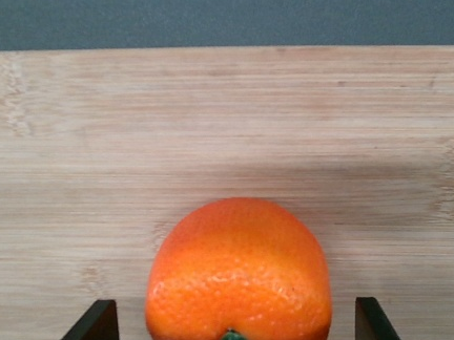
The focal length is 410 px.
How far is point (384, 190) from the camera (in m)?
0.17
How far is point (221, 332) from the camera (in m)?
0.13
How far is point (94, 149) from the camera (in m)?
0.17
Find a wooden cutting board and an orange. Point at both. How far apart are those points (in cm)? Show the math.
Wooden cutting board: pixel (434, 166), depth ≈ 16.6 cm
Orange: pixel (238, 293), depth ≈ 12.5 cm
Offset across the image ≈ 8.7 cm
Depth offset = 16.6 − 12.5 = 4.1 cm
Distance = √(offset across the image² + depth offset²) = √(8.7² + 4.1²) = 9.6 cm
